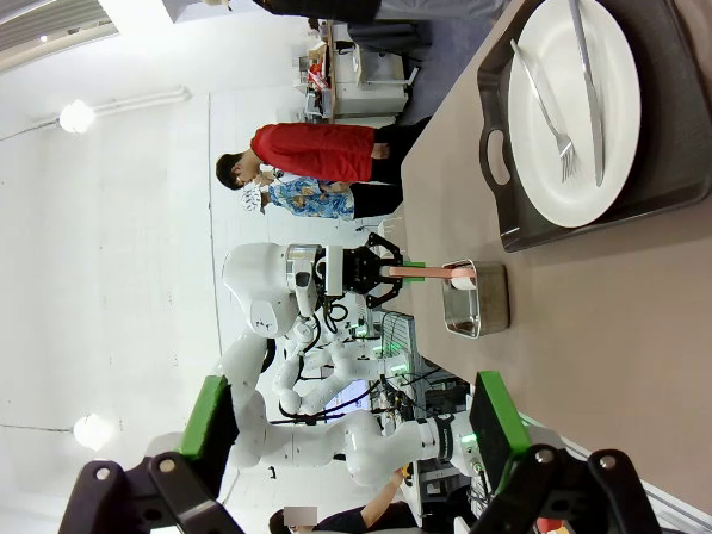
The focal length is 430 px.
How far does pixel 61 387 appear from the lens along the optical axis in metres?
4.410

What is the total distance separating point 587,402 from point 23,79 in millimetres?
6188

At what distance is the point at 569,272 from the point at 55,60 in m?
5.691

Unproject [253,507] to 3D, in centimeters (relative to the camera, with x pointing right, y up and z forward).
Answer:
(-114.0, -265.0, 417.5)

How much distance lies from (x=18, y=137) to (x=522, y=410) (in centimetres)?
682.5

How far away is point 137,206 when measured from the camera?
4.963m

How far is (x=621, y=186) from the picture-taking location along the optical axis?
330 mm

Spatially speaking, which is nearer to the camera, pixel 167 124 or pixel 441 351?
pixel 441 351

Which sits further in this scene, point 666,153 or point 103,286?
point 103,286

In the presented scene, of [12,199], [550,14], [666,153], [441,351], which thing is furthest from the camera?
[12,199]

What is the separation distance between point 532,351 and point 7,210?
642.7 centimetres

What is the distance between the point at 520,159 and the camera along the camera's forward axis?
521 mm

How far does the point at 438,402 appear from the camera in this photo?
222.3cm

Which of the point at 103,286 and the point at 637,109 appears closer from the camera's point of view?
the point at 637,109

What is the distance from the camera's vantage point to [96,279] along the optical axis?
4.737 meters

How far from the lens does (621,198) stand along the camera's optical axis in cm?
36.2

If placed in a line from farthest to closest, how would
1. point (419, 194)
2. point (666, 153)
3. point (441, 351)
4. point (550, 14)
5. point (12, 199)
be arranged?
point (12, 199) > point (419, 194) > point (441, 351) > point (550, 14) > point (666, 153)

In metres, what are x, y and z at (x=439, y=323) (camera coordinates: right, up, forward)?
(0.205, -0.139, 1.041)

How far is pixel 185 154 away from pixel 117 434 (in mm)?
3673

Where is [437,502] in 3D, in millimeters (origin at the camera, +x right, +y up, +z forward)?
(449, -1309, 2129)

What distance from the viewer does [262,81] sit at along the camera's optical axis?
5275mm

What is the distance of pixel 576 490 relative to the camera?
0.276 ft

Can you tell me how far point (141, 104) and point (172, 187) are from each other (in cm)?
129.3
